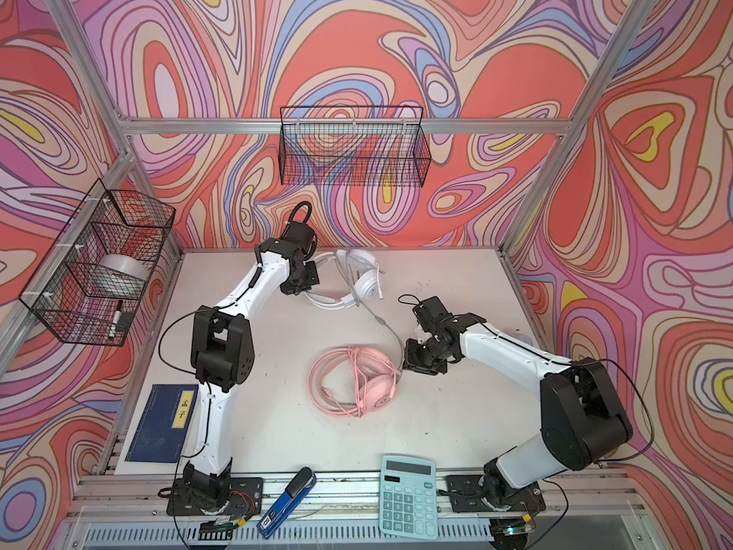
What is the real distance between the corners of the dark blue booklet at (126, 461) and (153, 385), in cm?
17.7
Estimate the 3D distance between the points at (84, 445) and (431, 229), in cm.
117.2
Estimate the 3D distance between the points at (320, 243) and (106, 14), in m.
0.825
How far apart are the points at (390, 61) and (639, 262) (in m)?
0.724
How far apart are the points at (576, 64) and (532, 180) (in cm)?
32.2
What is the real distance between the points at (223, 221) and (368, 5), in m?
0.739
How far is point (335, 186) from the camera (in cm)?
111.1
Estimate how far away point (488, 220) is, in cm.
121.6
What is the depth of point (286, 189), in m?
1.109
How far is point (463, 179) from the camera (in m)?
1.092
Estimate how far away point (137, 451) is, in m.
0.798
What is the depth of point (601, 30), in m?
0.792
